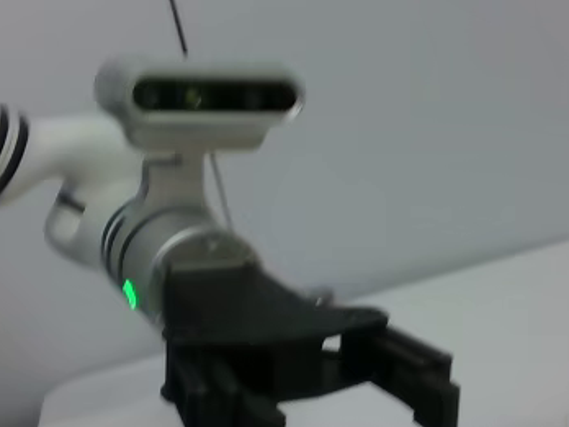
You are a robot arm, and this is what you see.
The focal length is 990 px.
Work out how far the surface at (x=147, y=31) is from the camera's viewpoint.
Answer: About 85 centimeters
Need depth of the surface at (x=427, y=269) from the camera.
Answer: About 93 centimeters
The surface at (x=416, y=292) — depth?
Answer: About 88 centimeters
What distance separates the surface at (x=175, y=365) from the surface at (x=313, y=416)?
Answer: About 30 centimeters
